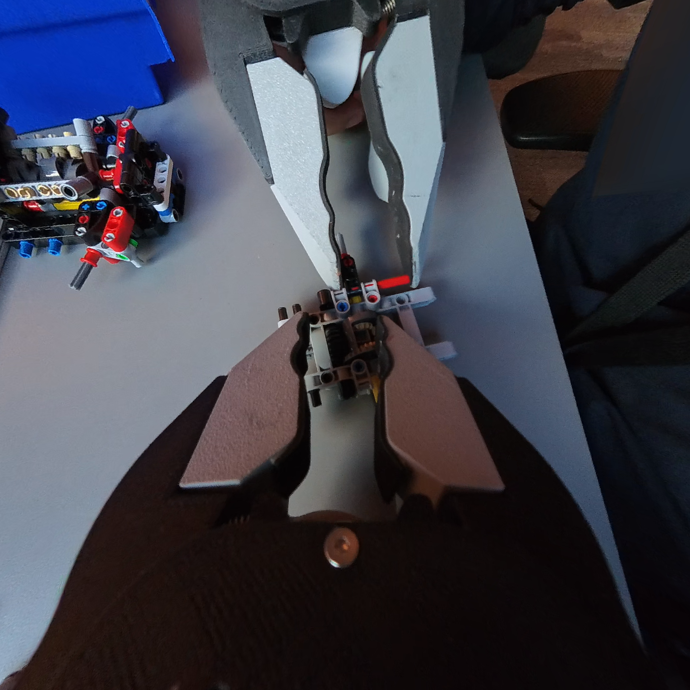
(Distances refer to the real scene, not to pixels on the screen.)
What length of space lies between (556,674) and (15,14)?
1.032ft

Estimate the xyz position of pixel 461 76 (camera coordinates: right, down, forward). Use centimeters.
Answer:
(9.8, -22.5, 24.3)

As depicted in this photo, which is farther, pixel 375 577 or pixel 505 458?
pixel 505 458

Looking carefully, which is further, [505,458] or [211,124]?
[211,124]

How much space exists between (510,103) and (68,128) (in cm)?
37.8

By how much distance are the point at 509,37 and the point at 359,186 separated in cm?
84.1

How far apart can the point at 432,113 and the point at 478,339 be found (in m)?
0.115

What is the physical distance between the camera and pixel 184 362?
15.9 cm

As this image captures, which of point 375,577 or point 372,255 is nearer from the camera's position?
point 375,577

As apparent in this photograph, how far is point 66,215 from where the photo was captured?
0.162m

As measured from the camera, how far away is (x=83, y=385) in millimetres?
152

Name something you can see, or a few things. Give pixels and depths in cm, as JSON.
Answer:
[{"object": "larger brick model", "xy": [93, 187], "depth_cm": 15.8}, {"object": "blue bin", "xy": [74, 48], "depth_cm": 17.1}]

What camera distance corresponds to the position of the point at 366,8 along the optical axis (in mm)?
105

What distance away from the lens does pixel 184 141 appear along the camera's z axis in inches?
8.10

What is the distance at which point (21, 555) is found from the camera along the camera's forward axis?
0.421ft

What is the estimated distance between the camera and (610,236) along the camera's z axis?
0.161m

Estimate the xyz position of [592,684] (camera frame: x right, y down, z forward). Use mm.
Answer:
(32, 43, 37)

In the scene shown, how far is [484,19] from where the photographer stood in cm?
21.1
